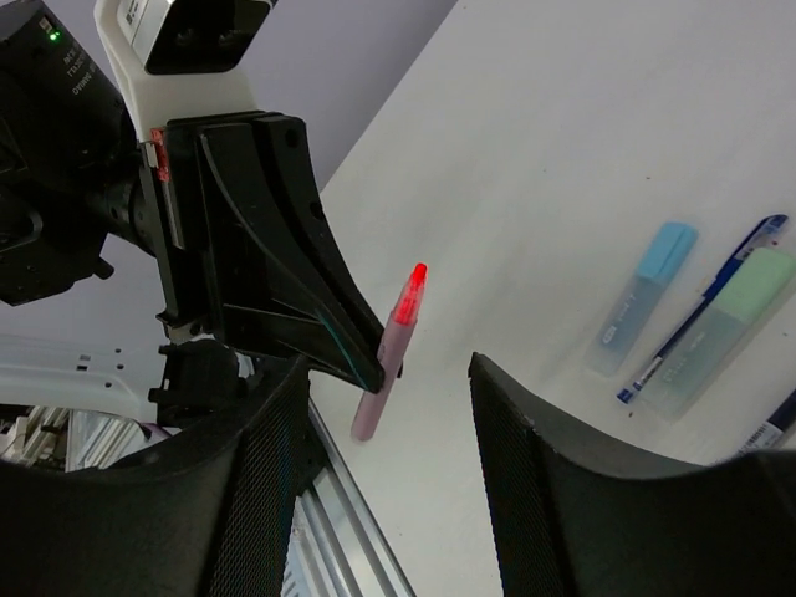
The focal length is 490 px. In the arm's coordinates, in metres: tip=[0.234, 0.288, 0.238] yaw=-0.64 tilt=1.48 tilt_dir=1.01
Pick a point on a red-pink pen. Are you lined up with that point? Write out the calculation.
Red-pink pen: at (399, 328)
Spot straight below the gripper: (632, 490)
Error right in the image ≈ -0.016 m
Error up in the image ≈ 0.030 m
Image right, in the arm's axes = (cos(yaw), sin(yaw)) = (cos(-0.64), sin(-0.64)) = (0.802, -0.597)
Image up, in the arm's axes = (-sin(yaw), cos(yaw)) = (0.597, 0.802)
Move = error right × image right + error up × image up = -0.016 × (0.802, -0.597) + 0.030 × (0.597, 0.802) = (0.005, 0.034) m
Goal = tip + move = (0.234, 0.288) + (0.005, 0.034) = (0.239, 0.322) m
Length of the move = √(0.005² + 0.034²) = 0.034 m
Lined up (within 0.02 m)? 0.034 ≥ 0.02, so no
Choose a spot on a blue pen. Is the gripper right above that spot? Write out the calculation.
Blue pen: at (769, 229)
Spot straight below the gripper: (632, 490)
Error right in the image ≈ 0.122 m
Error up in the image ≈ 0.134 m
Image right, in the arm's axes = (cos(yaw), sin(yaw)) = (cos(-0.64), sin(-0.64)) = (0.802, -0.597)
Image up, in the arm's axes = (-sin(yaw), cos(yaw)) = (0.597, 0.802)
Move = error right × image right + error up × image up = 0.122 × (0.802, -0.597) + 0.134 × (0.597, 0.802) = (0.178, 0.035) m
Goal = tip + move = (0.234, 0.288) + (0.178, 0.035) = (0.412, 0.323) m
Length of the move = √(0.178² + 0.035²) = 0.181 m
Lined up (within 0.02 m)? 0.181 ≥ 0.02, so no
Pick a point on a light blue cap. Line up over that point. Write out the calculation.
Light blue cap: at (673, 243)
Spot straight below the gripper: (632, 490)
Error right in the image ≈ 0.072 m
Error up in the image ≈ 0.145 m
Image right, in the arm's axes = (cos(yaw), sin(yaw)) = (cos(-0.64), sin(-0.64)) = (0.802, -0.597)
Image up, in the arm's axes = (-sin(yaw), cos(yaw)) = (0.597, 0.802)
Move = error right × image right + error up × image up = 0.072 × (0.802, -0.597) + 0.145 × (0.597, 0.802) = (0.144, 0.073) m
Goal = tip + move = (0.234, 0.288) + (0.144, 0.073) = (0.378, 0.361) m
Length of the move = √(0.144² + 0.073²) = 0.161 m
Lined up to begin with (within 0.02 m)? 0.161 ≥ 0.02, so no
